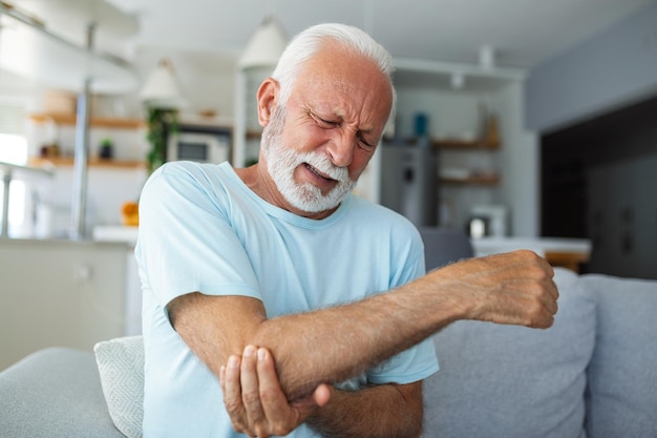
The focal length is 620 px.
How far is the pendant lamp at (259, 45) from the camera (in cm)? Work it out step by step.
Endpoints: (272, 16), (241, 68)
True size ~ 31.6 cm
Size in pixels = sqrt((272 - 241)**2 + (68 - 16)**2) = 61 px
Depth = focal length * true size / size in pixels = 620 * 31.6 / 61 = 321.2 cm
